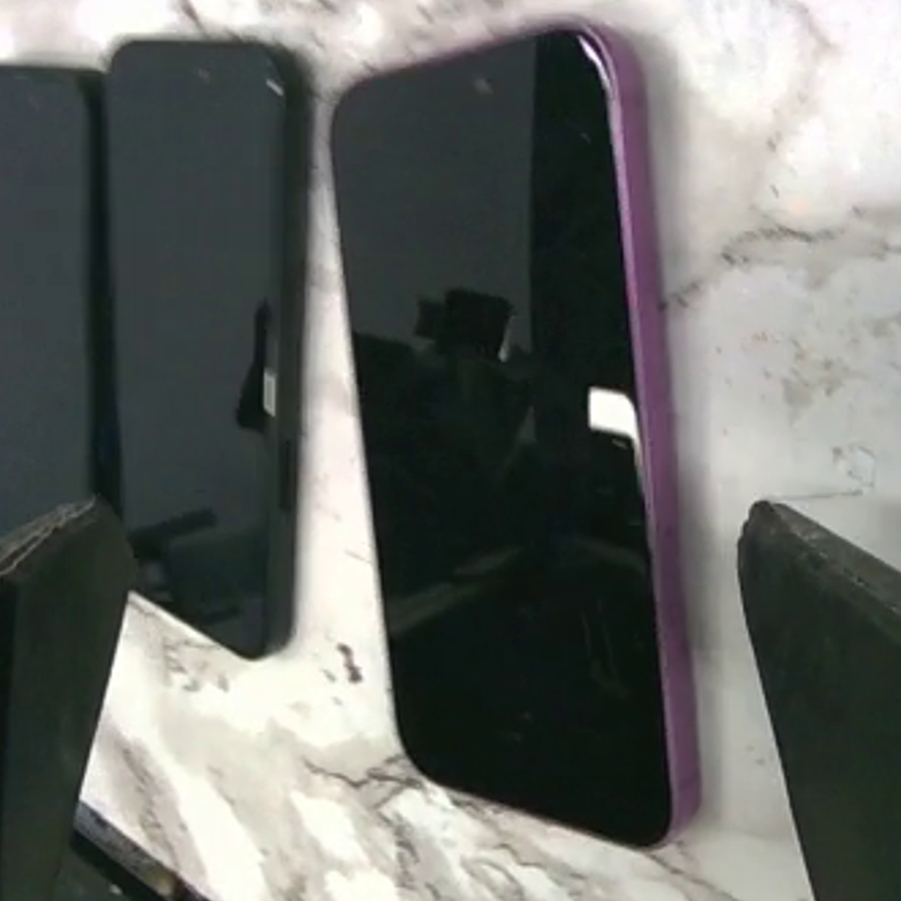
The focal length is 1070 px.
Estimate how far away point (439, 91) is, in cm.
19.6
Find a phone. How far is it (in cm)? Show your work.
Pixel: (494, 194)
Edges: (481, 46), (547, 816)
Apparent span = sqrt((547 - 481)^2 + (816 - 46)^2) = 773 px
Actual span ≈ 14.4 cm
Depth = focal length * actual span / apparent span = 1070 * 14.4 / 773 = 19.9 cm
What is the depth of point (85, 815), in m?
0.353
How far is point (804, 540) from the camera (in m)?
0.125
